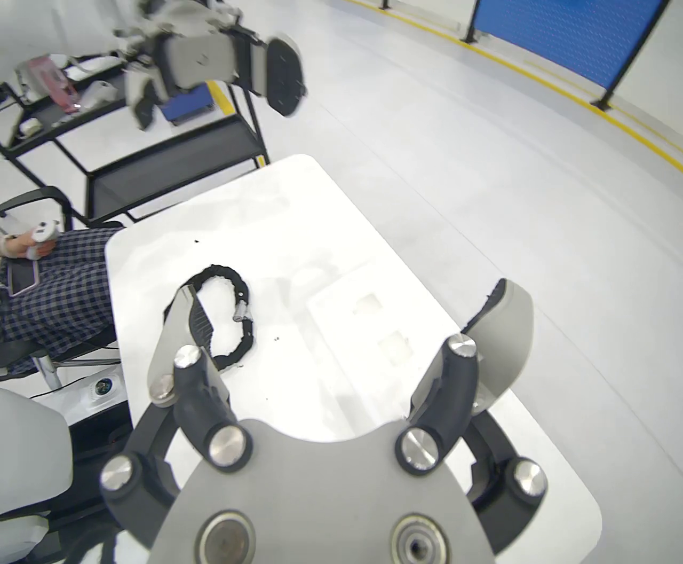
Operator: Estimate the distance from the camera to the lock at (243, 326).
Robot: approximately 1.6 ft
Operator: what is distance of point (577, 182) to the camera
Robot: approximately 4.7 ft
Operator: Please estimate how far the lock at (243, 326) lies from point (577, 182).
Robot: approximately 6.6 ft
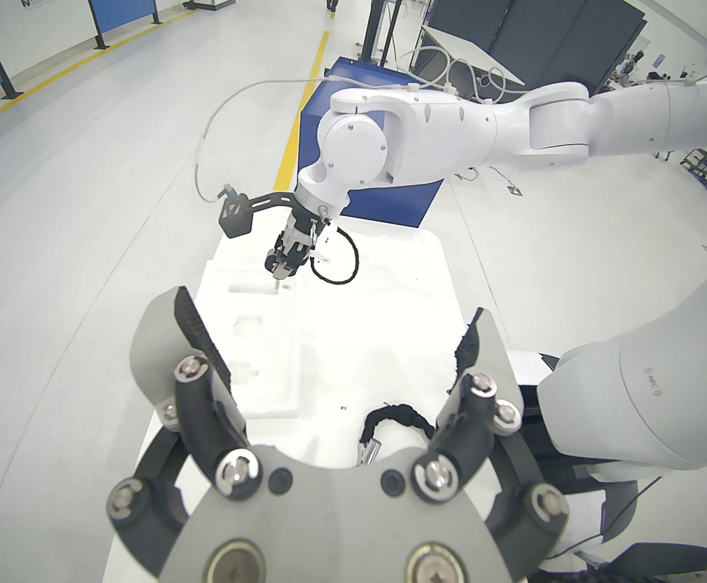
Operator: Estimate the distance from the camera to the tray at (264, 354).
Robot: approximately 1.5 ft
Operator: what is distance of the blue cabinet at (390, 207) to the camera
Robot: approximately 2.6 ft
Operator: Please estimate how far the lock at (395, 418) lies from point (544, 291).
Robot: approximately 5.8 ft
